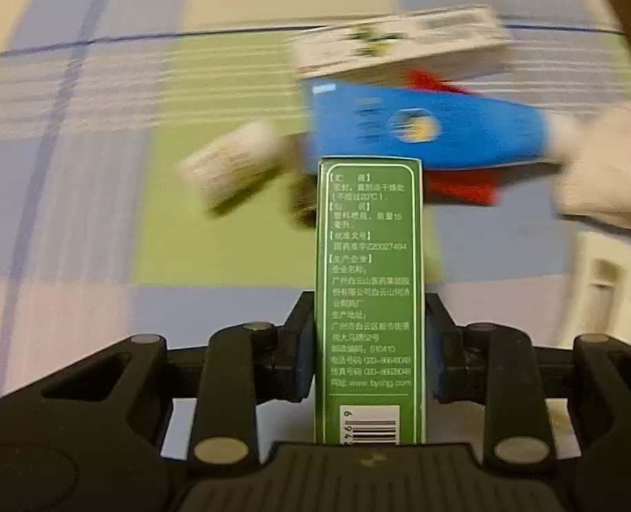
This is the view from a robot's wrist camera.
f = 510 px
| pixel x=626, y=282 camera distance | 8 in |
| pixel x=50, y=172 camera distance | 11 in |
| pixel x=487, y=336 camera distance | 4 in |
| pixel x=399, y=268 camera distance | 5 in |
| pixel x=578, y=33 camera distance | 12 in |
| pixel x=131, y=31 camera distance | 12 in |
